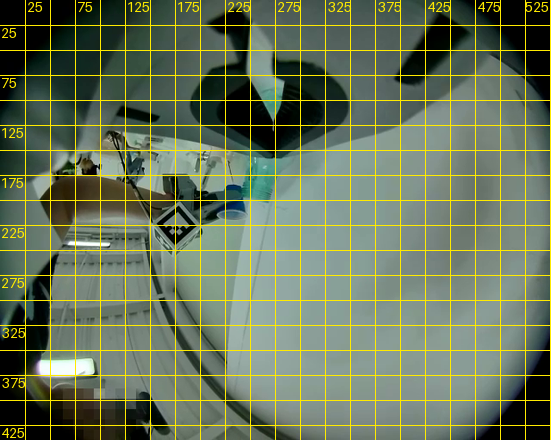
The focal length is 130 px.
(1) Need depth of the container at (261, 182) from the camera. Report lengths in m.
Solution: 0.244 meters
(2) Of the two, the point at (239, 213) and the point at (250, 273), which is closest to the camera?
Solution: the point at (239, 213)
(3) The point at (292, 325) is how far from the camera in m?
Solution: 0.321 meters
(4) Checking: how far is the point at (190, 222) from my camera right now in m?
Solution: 0.203 meters
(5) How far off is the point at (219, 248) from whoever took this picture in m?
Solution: 0.778 meters
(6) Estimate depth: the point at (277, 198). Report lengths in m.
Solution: 0.371 meters
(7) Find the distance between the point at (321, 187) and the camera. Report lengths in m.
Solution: 0.300 meters
